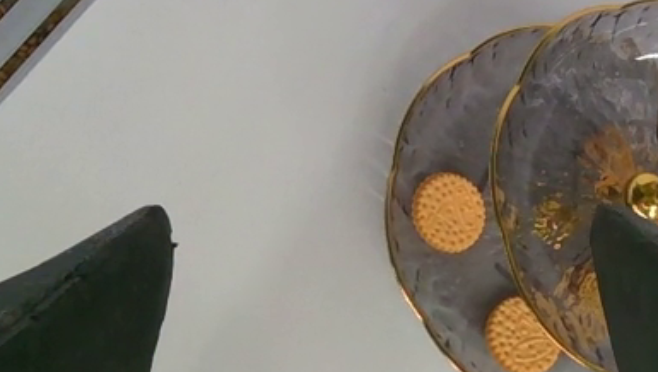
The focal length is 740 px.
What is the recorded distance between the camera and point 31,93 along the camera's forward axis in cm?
43.2

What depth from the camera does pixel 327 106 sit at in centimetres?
46.1

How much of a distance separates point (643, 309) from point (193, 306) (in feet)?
1.121

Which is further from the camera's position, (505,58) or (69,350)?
(505,58)

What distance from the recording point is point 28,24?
469 mm

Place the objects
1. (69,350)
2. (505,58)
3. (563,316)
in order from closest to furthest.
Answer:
(69,350), (563,316), (505,58)

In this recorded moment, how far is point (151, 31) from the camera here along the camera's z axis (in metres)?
0.449

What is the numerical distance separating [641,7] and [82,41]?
31.3 centimetres

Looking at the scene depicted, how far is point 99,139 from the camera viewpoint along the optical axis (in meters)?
0.436

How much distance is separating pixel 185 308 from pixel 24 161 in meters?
0.122

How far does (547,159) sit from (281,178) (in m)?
0.181

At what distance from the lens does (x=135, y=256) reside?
13.0 centimetres

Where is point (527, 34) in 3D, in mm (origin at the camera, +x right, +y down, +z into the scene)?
(129, -98, 462)

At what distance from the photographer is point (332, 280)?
447 millimetres

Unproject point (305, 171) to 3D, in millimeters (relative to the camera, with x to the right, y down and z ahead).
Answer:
(-14, -10, 453)

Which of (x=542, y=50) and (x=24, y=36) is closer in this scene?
(x=542, y=50)

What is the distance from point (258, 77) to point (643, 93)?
23.2 cm

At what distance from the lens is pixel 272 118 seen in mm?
454

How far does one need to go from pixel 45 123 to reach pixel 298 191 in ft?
0.491

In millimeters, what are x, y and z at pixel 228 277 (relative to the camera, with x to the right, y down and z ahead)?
(-57, 52, 437)

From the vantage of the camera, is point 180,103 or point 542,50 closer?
point 542,50

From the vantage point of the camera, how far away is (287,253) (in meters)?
0.445

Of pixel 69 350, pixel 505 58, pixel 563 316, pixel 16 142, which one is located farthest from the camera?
pixel 505 58
